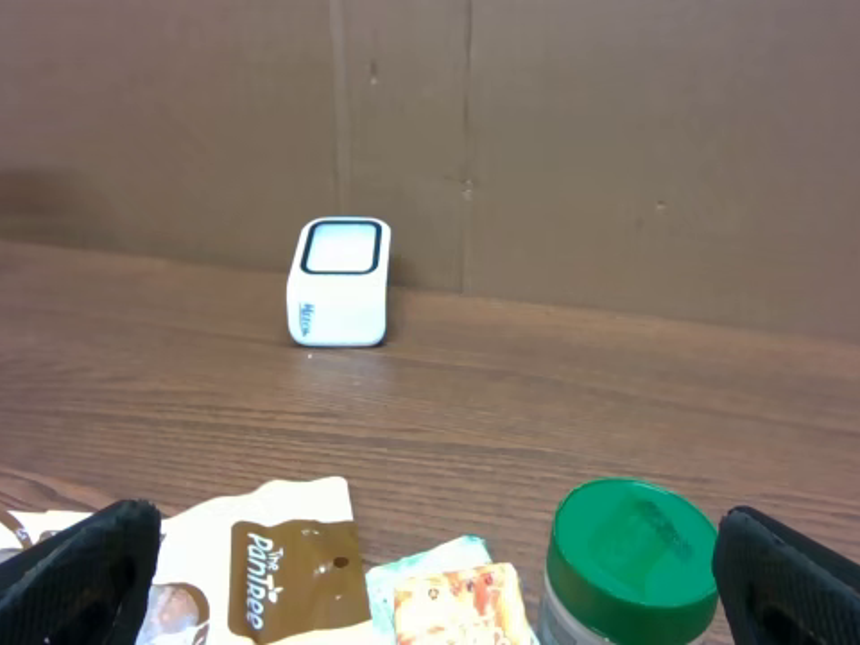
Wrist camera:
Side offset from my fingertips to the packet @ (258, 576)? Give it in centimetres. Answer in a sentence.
The lateral shift required before the jaws line up with the packet @ (258, 576) is 8.7 centimetres to the left.
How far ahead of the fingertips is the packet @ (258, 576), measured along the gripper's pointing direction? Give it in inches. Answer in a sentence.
The packet @ (258, 576) lies ahead of the gripper tips, along the gripper axis, by 5.1 inches.
